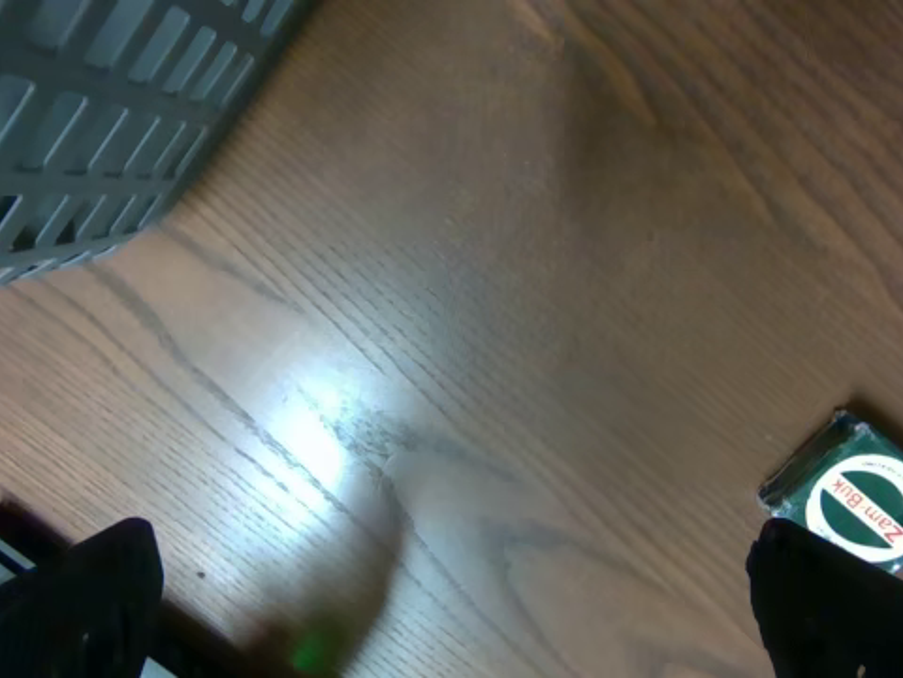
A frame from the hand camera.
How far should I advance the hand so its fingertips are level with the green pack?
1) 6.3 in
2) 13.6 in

1

